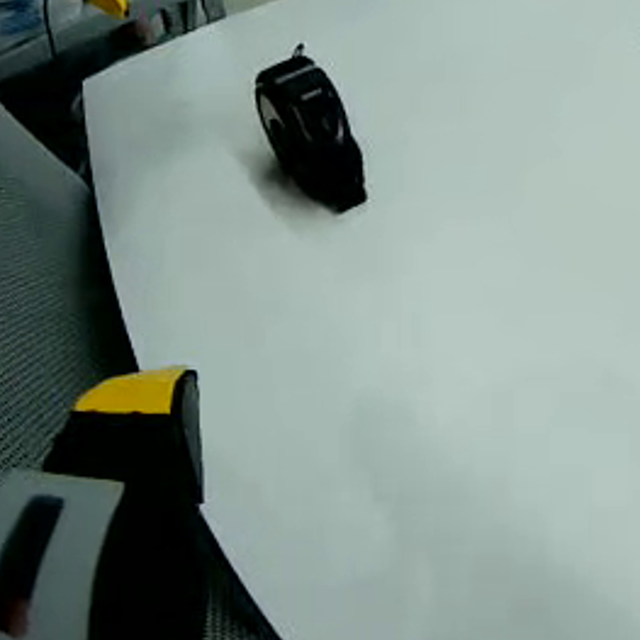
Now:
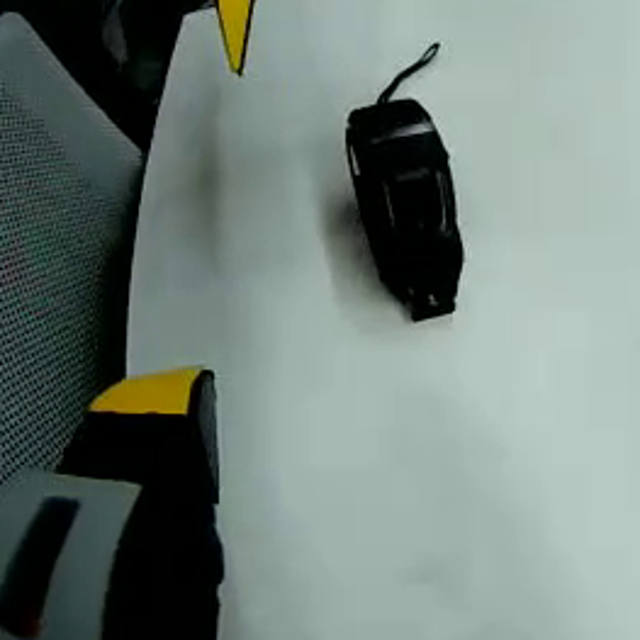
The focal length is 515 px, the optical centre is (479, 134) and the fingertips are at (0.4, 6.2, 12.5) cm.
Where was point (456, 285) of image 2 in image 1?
[363, 177]
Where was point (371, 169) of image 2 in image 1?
[281, 100]
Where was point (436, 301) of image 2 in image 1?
[351, 194]
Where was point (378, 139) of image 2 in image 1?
[281, 80]
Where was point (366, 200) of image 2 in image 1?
[281, 131]
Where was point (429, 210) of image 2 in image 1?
[330, 118]
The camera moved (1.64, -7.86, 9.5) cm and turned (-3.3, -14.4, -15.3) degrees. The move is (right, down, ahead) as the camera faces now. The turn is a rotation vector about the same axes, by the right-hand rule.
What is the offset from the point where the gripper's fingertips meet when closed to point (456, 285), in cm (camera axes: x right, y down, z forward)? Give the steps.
Same point in image 1: (363, 177)
Lens distortion: small
With the camera's turn undone = (363, 177) rotated by (3.3, 14.4, 15.3) degrees = (490, 132)
Parallax in y = 132 − 285 = -153 px
Pixels from centre = 132 − 134 = -2 px
Depth = (focal length × move down − pixels from centre × move ahead) ÷ parallax = (515 × (-7.86) − (-2) × 9.5) ÷ (-153) = (-4047.9 − (-19)) ÷ (-153) = -4028.9 ÷ (-153) = 26.3 cm
Right of the camera ≈ -1.2 cm
Down from the camera ≈ 8.0 cm
Offset = (right, down, depth) − fingertips = (-1.2, 8.0, 26.3) − (0.4, 6.2, 12.5) = (-1.6, 1.8, 13.8) cm
Between the fingers? no
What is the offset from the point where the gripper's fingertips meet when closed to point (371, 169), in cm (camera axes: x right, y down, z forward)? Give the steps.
Same point in image 1: (281, 100)
Lens distortion: small
With the camera's turn undone = (281, 100) rotated by (3.3, 14.4, 15.3) degrees = (435, 41)
Parallax in y = 41 − 169 = -128 px
Pixels from centre = 41 − 134 = -93 px
Depth = (focal length × move down − pixels from centre × move ahead) ÷ parallax = (515 × (-7.86) − (-93) × 9.5) ÷ (-128) = (-4047.9 − (-883.5)) ÷ (-128) = -3164.4 ÷ (-128) = 24.7 cm
Right of the camera = (x − centre x) × depth ÷ focal length = (371 − 479) × 24.7 ÷ 515 = -5.2 cm
Down from the camera = (y − centre y) × depth ÷ focal length = (169 − 134) × 24.7 ÷ 515 = 1.7 cm
Offset = (right, down, depth) − fingertips = (-5.2, 1.7, 24.7) − (0.4, 6.2, 12.5) = (-5.6, -4.5, 12.2) cm
Between the fingers? no
